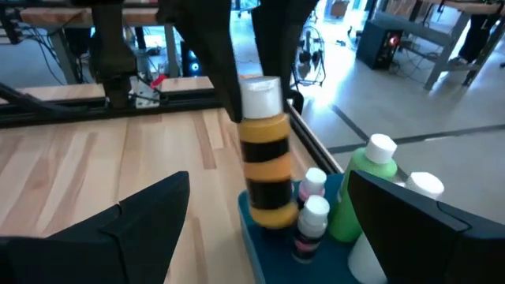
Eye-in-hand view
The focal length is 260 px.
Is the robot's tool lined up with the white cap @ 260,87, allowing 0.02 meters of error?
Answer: no
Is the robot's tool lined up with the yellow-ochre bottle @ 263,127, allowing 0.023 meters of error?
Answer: yes
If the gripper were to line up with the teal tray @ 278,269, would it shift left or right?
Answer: right
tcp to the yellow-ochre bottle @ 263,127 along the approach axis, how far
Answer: roughly 47 millimeters
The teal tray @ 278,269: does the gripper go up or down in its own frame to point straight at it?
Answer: down
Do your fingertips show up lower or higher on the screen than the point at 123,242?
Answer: higher
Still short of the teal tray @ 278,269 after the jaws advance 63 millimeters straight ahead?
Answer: yes
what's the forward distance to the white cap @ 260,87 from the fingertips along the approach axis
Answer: roughly 51 millimeters
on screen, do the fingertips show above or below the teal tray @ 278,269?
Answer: above
